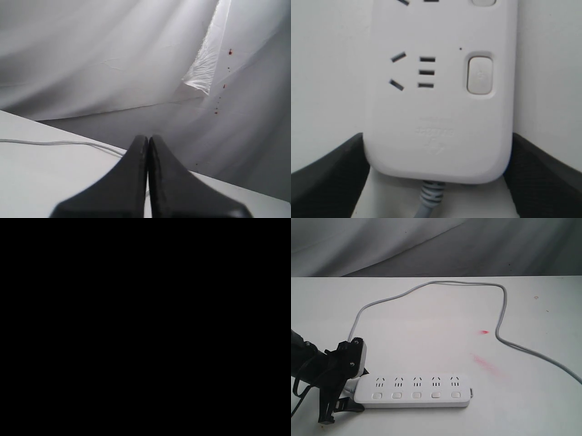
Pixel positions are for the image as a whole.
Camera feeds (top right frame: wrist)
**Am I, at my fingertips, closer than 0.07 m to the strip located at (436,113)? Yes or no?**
yes

